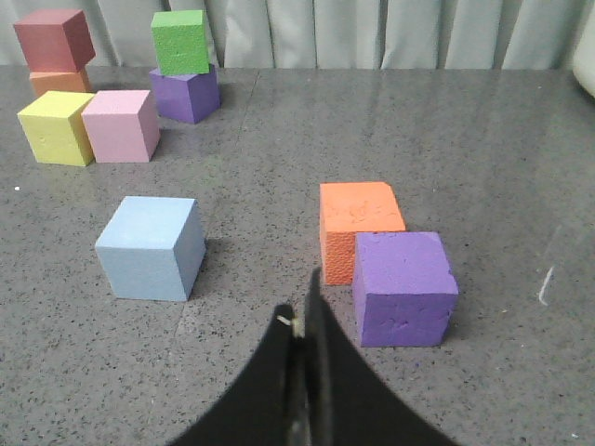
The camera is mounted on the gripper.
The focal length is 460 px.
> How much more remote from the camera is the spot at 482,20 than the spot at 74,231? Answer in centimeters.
25.2 centimetres.
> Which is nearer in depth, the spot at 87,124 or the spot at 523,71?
The spot at 87,124.
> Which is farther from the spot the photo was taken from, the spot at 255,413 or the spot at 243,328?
The spot at 243,328.
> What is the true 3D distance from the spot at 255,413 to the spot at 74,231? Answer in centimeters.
41.7 centimetres.
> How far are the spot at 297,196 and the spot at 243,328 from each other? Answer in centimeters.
16.9 centimetres.
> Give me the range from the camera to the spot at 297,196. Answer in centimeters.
47.2 centimetres.
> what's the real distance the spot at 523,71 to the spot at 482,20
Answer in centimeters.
10.5 centimetres.
